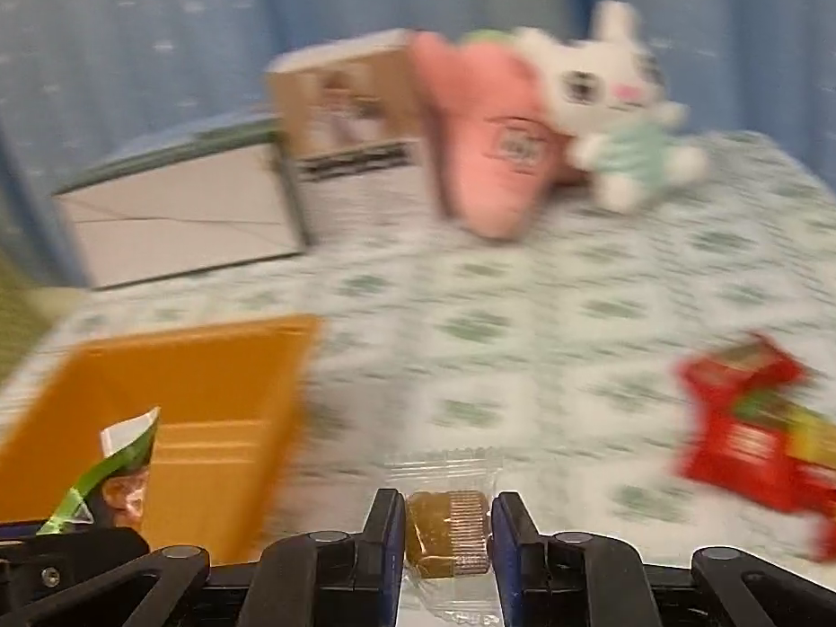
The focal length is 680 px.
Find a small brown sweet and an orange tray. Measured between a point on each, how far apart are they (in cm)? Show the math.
Small brown sweet: pixel (446, 526), depth ≈ 13.1 cm
Orange tray: pixel (222, 389), depth ≈ 44.6 cm
Offset across the image ≈ 15.5 cm
Depth offset = 44.6 - 13.1 = 31.5 cm
Straight-line distance = √(offset across the image² + depth offset²) = √(15.5² + 31.5²) = 35.1 cm
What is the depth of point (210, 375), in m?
0.443
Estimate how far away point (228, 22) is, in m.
0.888
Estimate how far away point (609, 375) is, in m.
0.418
